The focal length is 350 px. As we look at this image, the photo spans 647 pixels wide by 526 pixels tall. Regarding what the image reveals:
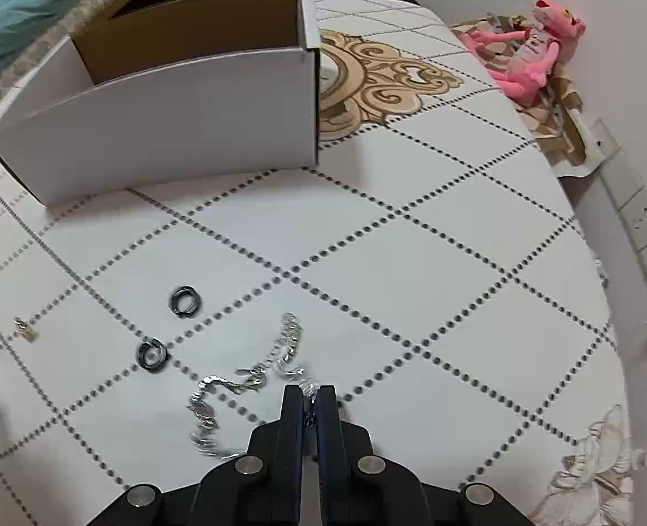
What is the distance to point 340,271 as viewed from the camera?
0.151 m

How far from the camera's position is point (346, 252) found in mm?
155

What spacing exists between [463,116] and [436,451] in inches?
8.08

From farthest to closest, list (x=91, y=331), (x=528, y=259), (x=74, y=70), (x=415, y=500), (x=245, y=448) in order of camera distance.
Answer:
(x=74, y=70)
(x=528, y=259)
(x=91, y=331)
(x=245, y=448)
(x=415, y=500)

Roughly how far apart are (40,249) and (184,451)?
0.487ft

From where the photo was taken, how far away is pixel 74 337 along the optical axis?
0.132 m

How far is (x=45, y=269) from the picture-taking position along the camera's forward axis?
0.150 meters

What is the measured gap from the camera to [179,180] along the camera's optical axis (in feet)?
0.580

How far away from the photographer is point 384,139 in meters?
0.193

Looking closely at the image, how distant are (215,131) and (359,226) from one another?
3.22 inches

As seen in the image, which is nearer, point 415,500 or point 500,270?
point 415,500

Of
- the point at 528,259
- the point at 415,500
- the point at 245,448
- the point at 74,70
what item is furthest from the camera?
the point at 74,70

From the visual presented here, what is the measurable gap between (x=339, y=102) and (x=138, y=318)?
0.175 metres

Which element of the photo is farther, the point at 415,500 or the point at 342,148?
the point at 342,148

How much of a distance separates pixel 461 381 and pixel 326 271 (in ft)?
0.241

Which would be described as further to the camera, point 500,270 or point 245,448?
point 500,270

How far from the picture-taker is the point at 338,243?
0.158 metres

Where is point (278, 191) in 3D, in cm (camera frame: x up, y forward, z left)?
(3.6, 17.2, 2.2)

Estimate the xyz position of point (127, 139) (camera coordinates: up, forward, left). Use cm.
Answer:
(6.4, 14.5, 9.4)

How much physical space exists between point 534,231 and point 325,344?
0.130m

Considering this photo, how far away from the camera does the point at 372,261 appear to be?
15.3 cm

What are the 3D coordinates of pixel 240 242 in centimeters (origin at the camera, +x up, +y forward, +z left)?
(1.0, 15.7, 3.8)

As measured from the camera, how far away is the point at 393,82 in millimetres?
227
